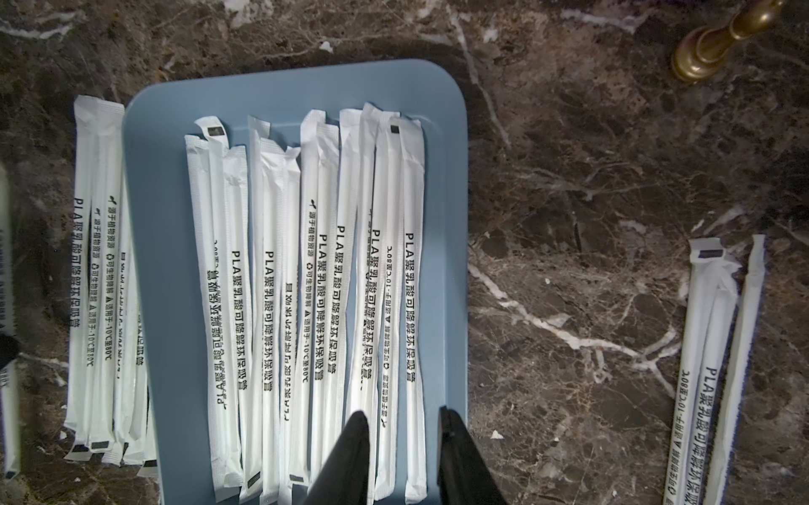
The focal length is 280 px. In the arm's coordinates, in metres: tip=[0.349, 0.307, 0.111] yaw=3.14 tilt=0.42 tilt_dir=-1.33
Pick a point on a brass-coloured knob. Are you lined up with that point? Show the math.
Brass-coloured knob: pixel (717, 43)
Spot straight below the gripper: (416, 336)
Offset right in the picture ≈ 0.154 m
Offset up in the picture ≈ 0.152 m
Picture right, in the arm's axes = (cos(yaw), sin(yaw)) = (cos(3.14), sin(3.14)) = (-1.000, 0.002)
Picture up, in the arm's axes = (-sin(yaw), cos(yaw)) = (-0.002, -1.000)
Move = offset right × picture right + offset up × picture up = 0.154 × (-1.000, 0.002) + 0.152 × (-0.002, -1.000) = (-0.154, -0.152) m
New position = tip + move = (0.349, 0.307) + (-0.154, -0.152) = (0.195, 0.155) m
Distance to move = √((-0.154)² + (-0.152)²) = 0.216 m
Lined up (within 0.02 m)? 0.216 ≥ 0.02, so no
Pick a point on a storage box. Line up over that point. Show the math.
Storage box: pixel (153, 219)
Spot straight below the gripper: (416, 336)
Offset right in the picture ≈ -0.149 m
Offset up in the picture ≈ 0.068 m
Picture right, in the arm's axes = (cos(yaw), sin(yaw)) = (cos(3.14), sin(3.14)) = (-1.000, 0.002)
Picture up, in the arm's axes = (-sin(yaw), cos(yaw)) = (-0.002, -1.000)
Move = offset right × picture right + offset up × picture up = -0.149 × (-1.000, 0.002) + 0.068 × (-0.002, -1.000) = (0.149, -0.068) m
New position = tip + move = (0.349, 0.307) + (0.149, -0.068) = (0.498, 0.239) m
Distance to move = √(0.149² + (-0.068)²) = 0.164 m
Lined up already (within 0.02 m)? 0.164 ≥ 0.02, so no
